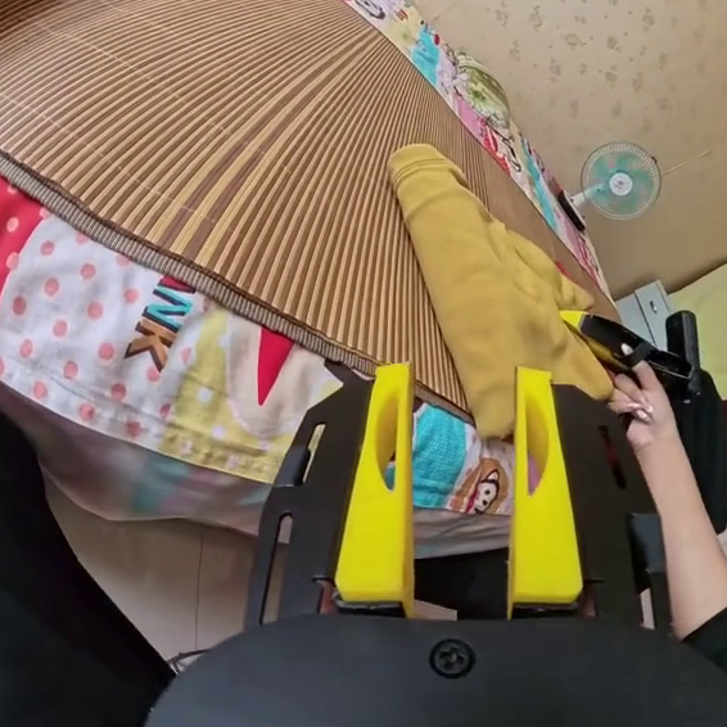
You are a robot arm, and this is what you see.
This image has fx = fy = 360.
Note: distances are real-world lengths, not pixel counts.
The straight-line distance between the point at <656, 107> and the point at <632, 305> is 142 cm.
Measured point to point, the point at <249, 276> and the point at <442, 112> are 77 cm apart.
The straight-line distance between the point at <197, 630> and the point at <509, 387> is 83 cm.
Checking the point at <267, 326> against the point at <442, 112>, the farther from the camera turns out to be the point at <442, 112>.
The estimated depth of the point at <249, 276> from the camera is 24 cm.
Of the point at <509, 387> and the point at <632, 305>, the one nearer the lens is the point at <509, 387>.
